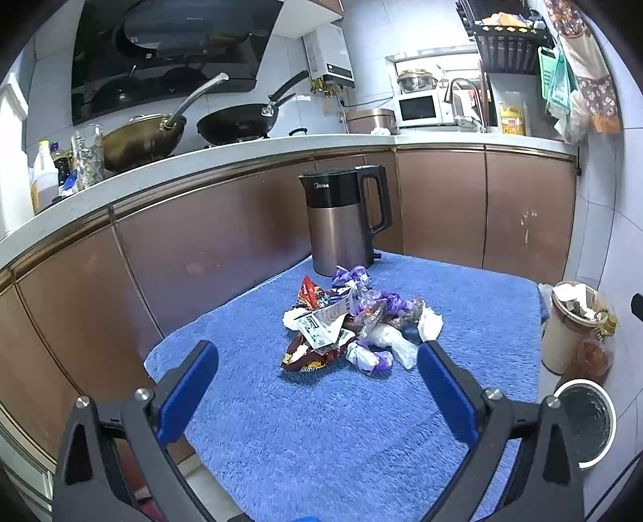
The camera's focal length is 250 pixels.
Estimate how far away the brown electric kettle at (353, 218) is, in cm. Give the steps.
Physical size ≈ 19.2 cm
Opposite edges: (309, 226), (391, 213)
Size in pixels = √((391 - 309)² + (226 - 213)²) = 83 px
Depth = focal length · physical size / size in pixels = 250 · 19.2 / 83 = 57.8 cm
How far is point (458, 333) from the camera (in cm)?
33.0
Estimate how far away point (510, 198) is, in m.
0.802
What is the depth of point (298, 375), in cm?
32.3
